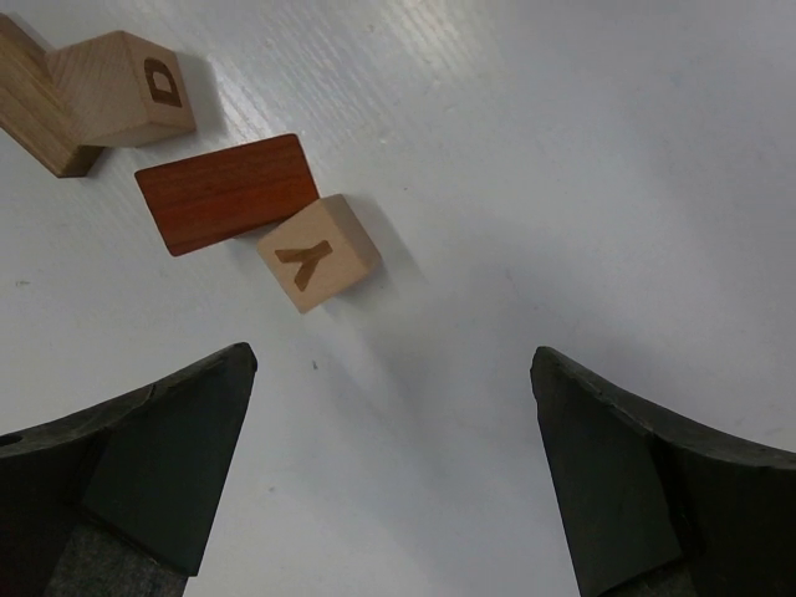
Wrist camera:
the small tan cube near [321, 251] width across (centimeters) = 4
